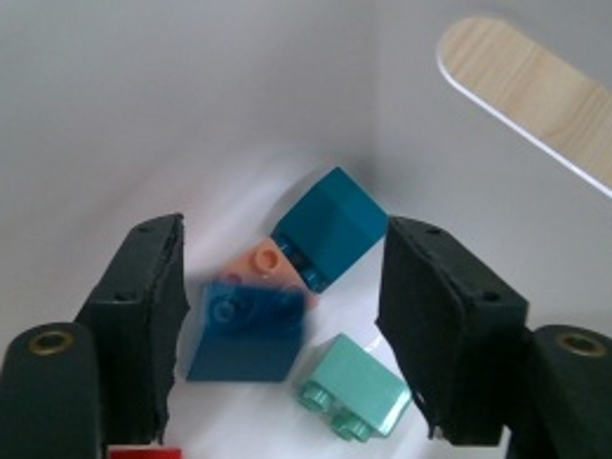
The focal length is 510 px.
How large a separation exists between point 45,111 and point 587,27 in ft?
0.396

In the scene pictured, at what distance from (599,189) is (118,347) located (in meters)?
0.142

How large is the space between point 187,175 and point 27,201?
0.224 ft

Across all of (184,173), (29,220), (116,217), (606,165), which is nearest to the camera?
(29,220)

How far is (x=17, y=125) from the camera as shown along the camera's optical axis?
0.290 feet

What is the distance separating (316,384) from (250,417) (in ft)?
0.119

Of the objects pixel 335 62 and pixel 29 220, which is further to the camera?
pixel 335 62

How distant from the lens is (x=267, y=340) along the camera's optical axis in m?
0.176

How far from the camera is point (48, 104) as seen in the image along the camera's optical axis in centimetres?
9.2

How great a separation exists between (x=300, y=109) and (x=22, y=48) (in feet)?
0.374

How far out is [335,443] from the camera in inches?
7.66

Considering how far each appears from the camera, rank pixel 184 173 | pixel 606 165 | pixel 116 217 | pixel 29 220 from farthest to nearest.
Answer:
pixel 606 165
pixel 184 173
pixel 116 217
pixel 29 220

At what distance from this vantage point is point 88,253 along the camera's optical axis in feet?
0.462

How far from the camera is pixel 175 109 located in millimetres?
134

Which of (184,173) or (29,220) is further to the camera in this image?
(184,173)

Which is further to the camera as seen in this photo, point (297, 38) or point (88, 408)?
point (297, 38)

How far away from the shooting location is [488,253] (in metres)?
0.205

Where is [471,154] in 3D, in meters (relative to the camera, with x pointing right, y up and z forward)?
(0.053, 0.024, 0.173)

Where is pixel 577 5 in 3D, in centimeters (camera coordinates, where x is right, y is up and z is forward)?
(6.0, 5.0, 12.3)

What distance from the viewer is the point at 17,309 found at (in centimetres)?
12.6

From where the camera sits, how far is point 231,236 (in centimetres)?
21.0

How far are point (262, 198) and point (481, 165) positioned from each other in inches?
3.31

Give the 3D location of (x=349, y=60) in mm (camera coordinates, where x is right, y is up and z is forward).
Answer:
(13, 54, 167)
